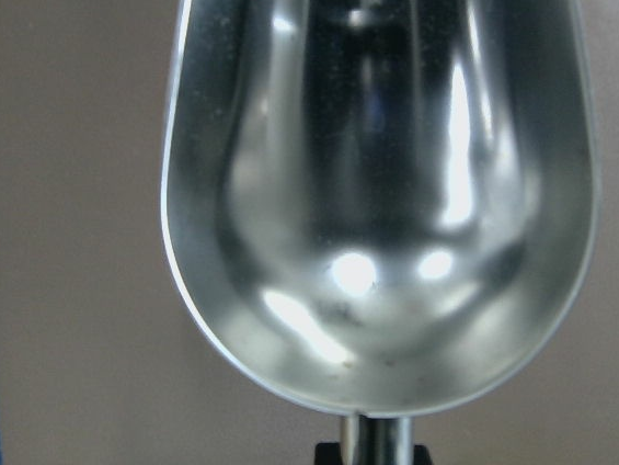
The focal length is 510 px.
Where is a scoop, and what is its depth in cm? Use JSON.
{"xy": [379, 169], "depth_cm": 12.0}
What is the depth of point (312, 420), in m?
0.26
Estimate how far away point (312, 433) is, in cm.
26.2
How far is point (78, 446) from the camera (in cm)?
24.9
